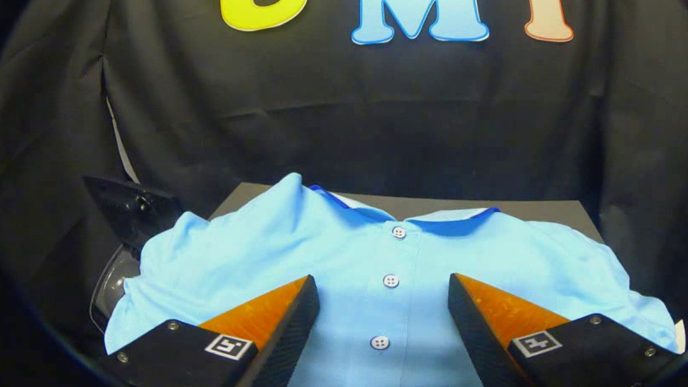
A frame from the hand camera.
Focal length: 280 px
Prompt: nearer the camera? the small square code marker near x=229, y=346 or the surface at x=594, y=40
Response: small square code marker near x=229, y=346

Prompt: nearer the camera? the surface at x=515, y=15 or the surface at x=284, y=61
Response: surface at x=515, y=15

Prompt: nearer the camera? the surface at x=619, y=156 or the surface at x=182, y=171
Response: surface at x=619, y=156

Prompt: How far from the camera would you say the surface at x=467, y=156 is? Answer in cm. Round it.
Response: 71

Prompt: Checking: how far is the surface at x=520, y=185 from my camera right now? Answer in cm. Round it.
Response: 72

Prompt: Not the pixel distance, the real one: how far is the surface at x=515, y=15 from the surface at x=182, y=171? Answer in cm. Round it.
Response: 115

